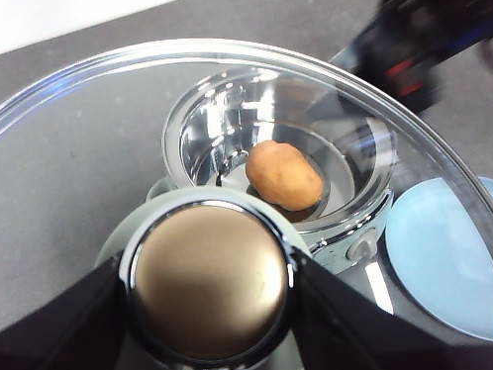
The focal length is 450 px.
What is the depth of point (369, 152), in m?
0.473
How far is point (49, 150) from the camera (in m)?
0.657
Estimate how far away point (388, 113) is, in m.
0.214
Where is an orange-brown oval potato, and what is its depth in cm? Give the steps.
Location: (278, 171)
Endpoints: (257, 144), (308, 207)
Size in the image = √((308 − 257)² + (207 − 144)²) = 81 px
True size ≈ 9.1 cm
Distance from the camera = focal length × true size ÷ size in the image = 450 × 9.1 ÷ 81 = 50.6 cm
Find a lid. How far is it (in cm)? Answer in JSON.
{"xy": [10, 220], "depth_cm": 59.1}
